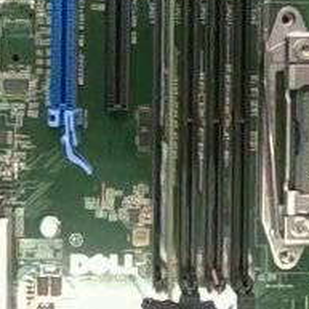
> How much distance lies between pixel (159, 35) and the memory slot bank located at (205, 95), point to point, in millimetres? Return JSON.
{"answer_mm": 30}
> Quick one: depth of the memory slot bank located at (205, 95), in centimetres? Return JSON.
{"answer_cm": 24.8}
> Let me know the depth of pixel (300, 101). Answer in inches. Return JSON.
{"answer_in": 9.8}
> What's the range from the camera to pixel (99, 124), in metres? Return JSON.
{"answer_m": 0.249}
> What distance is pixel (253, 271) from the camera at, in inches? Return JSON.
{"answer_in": 10.1}
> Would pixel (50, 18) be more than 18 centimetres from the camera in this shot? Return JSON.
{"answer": true}
